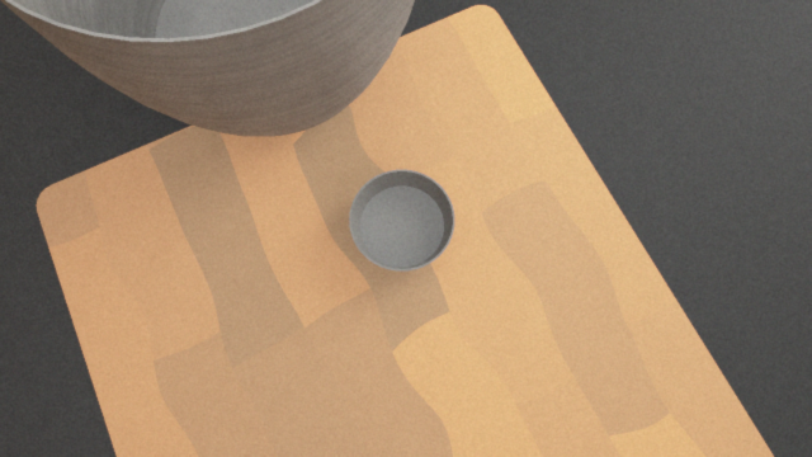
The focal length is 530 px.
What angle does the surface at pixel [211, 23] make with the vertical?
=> 90 deg.
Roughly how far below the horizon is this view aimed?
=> 75 deg.
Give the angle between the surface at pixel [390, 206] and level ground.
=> 0 deg.
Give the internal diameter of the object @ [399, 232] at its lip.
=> 5.7 cm.
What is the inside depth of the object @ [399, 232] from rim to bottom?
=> 1.4 cm.
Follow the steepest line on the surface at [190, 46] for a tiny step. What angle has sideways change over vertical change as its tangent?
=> 1 deg.
